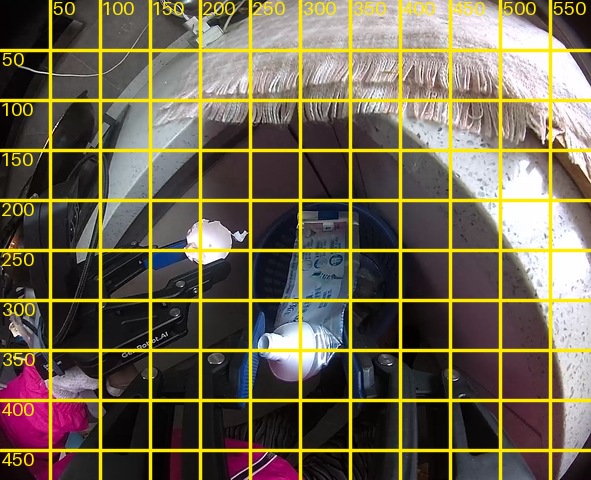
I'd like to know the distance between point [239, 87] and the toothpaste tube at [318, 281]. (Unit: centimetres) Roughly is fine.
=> 17 centimetres
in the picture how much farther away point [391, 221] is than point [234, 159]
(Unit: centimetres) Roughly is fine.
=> 7 centimetres
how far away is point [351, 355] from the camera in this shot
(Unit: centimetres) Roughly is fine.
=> 8 centimetres
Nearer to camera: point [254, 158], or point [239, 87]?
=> point [239, 87]
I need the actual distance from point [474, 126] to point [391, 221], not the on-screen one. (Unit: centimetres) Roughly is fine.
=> 25 centimetres
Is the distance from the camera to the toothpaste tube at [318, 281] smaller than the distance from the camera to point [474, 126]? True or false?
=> false
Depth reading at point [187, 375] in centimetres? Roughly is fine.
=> 7 centimetres
